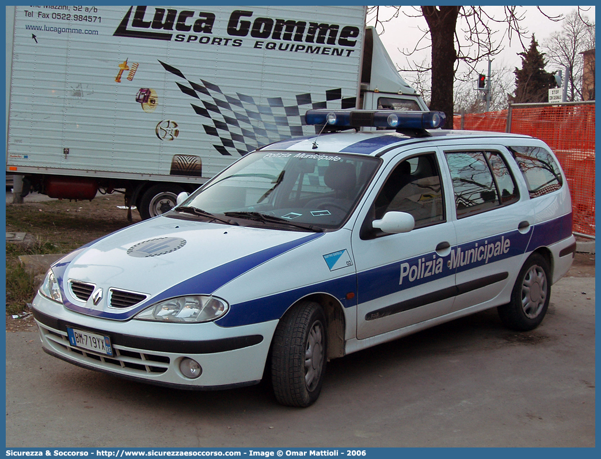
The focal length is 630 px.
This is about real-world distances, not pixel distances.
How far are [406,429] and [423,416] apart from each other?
0.85 feet

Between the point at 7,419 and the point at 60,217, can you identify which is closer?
the point at 7,419

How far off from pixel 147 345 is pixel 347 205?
5.64 feet

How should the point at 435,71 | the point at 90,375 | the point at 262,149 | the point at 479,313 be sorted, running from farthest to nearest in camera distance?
the point at 435,71, the point at 479,313, the point at 262,149, the point at 90,375

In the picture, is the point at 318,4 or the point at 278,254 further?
the point at 318,4

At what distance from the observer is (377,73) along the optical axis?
11211mm

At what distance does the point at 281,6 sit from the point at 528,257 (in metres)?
6.71

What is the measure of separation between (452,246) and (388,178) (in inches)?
31.2

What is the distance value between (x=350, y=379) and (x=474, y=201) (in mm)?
1847

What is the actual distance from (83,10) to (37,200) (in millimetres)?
5363

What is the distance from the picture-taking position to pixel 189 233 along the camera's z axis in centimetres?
430

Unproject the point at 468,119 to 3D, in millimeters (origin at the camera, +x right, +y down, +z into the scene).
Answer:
(4367, -2869, 16406)

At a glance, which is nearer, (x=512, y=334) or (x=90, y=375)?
(x=90, y=375)

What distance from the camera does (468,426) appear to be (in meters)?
3.86

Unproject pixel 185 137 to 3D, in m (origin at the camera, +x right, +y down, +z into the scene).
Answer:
(-1.96, -1.56, 10.72)

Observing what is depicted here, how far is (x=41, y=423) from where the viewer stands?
367 cm

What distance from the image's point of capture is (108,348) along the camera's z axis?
364 centimetres

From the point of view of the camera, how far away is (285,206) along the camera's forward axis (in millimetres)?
4637

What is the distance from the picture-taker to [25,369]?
457 cm

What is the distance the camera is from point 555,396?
444 centimetres

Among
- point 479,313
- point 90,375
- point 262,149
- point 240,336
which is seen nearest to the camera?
point 240,336

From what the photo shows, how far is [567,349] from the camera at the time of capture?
5.50m

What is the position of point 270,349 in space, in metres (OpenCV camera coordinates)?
(-0.18, 0.73, 3.82)
